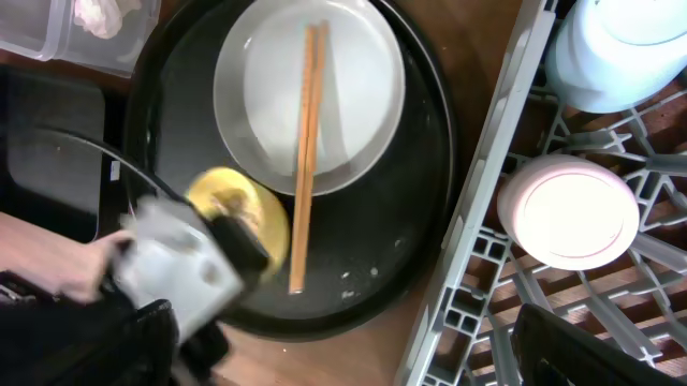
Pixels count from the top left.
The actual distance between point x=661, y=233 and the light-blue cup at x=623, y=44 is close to 160 millimetres.
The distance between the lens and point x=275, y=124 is 343 millimetres.
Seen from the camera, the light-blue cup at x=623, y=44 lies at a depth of 164 millimetres.
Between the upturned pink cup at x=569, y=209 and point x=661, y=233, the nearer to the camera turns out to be the upturned pink cup at x=569, y=209.
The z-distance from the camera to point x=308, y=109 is 314 millimetres.
